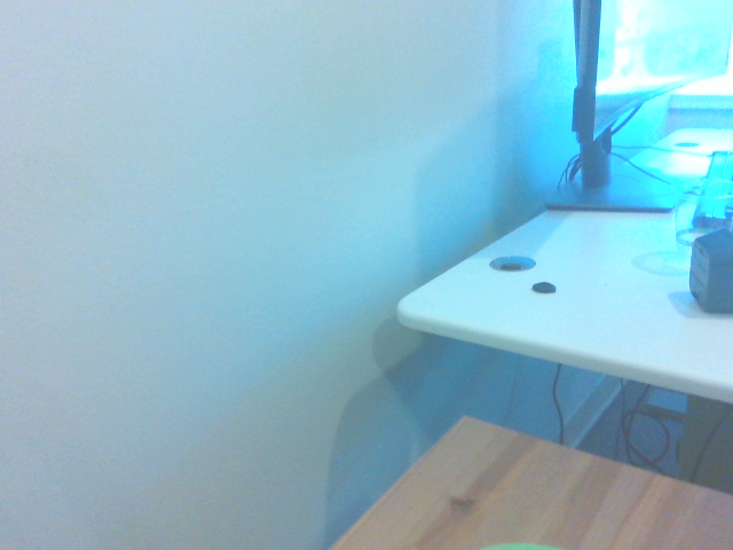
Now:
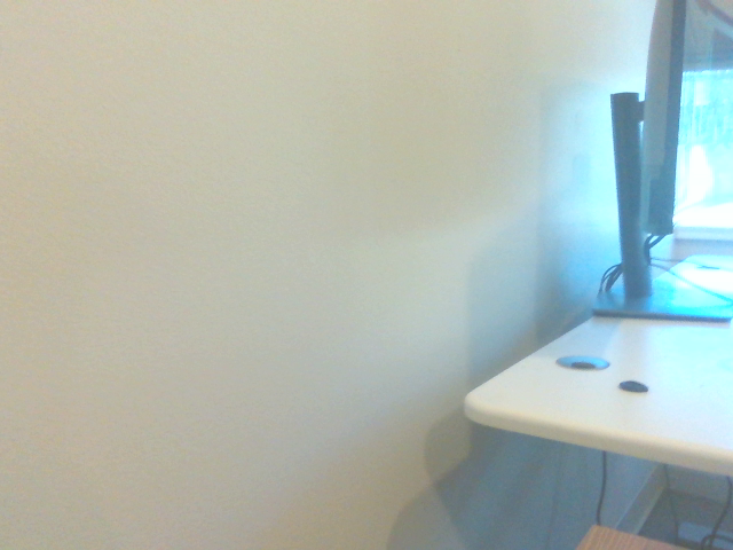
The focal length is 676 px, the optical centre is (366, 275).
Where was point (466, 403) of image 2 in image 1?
[398, 308]
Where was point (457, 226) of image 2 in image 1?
[399, 142]
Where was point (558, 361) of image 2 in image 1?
[491, 262]
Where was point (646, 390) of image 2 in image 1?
[553, 290]
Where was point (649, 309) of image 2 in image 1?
[602, 200]
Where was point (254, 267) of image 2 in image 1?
[188, 214]
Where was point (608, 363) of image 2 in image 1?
[535, 263]
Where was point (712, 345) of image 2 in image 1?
[641, 239]
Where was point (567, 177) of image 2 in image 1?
[529, 71]
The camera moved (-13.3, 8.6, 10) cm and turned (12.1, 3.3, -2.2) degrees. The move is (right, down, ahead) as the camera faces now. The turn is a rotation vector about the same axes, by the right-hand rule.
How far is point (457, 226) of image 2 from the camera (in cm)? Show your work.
Match in image 1: (399, 142)
Lens distortion: small
Without the rotation = (399, 142) rotated by (-12.1, -3.3, 2.2) degrees = (362, 287)
Parallax in x = 362 − 457 = -95 px
Pixels from centre = 362 − 366 = -4 px
Depth = (focal length × move right − pixels from centre × move ahead) / parallax = (676 × (-13.3) − (-4) × 10) / (-95) = (-8990.8 − (-40)) / (-95) = -8950.8 / (-95) = 94.2 cm
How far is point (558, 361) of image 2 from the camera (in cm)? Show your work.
Match in image 1: (491, 262)
Lens distortion: small
Without the rotation = (491, 262) rotated by (-12.1, -3.3, 2.2) degrees = (451, 410)
Parallax in x = 451 − 558 = -107 px
Pixels from centre = 451 − 366 = 85 px
Depth = (focal length × move right − pixels from centre × move ahead) / parallax = (676 × (-13.3) − 85 × 10) / (-107) = (-8990.8 − 850) / (-107) = -9840.8 / (-107) = 92.0 cm
